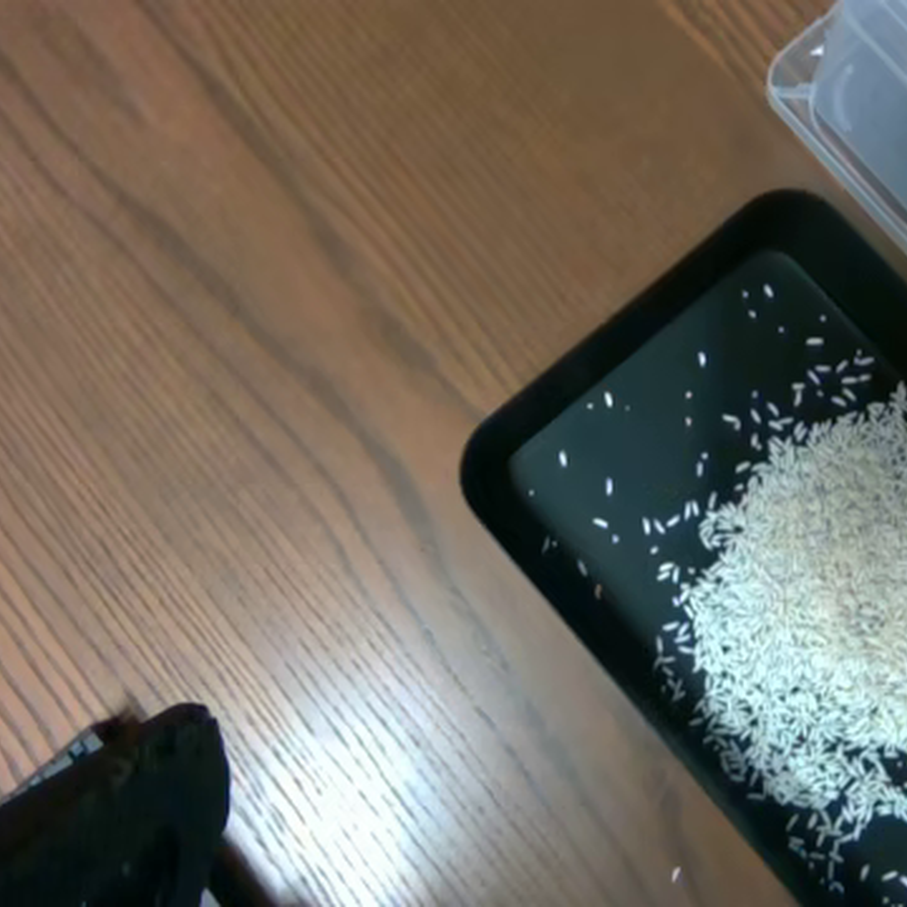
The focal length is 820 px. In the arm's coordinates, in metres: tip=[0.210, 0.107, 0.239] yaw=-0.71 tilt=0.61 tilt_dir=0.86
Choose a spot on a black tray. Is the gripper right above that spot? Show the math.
Black tray: pixel (709, 341)
Where the gripper would land: (564, 628)
Gap right in the image: about 0.062 m
Gap up in the image: about 0.123 m
Image right, in the arm's axes = (cos(yaw), sin(yaw)) = (cos(-0.71), sin(-0.71)) = (0.758, -0.652)
Image up, in the arm's axes = (-sin(yaw), cos(yaw)) = (0.652, 0.758)
Move = gap right * image right + gap up * image up = 0.062 * (0.758, -0.652) + 0.123 * (0.652, 0.758) = (0.127, 0.053) m
Goal = tip + move = (0.210, 0.107) + (0.127, 0.053) = (0.337, 0.160) m
Length of the move = sqrt(0.127^2 + 0.053^2) = 0.138 m
Lined up (within 0.02 m)? 0.138 >= 0.02, so no
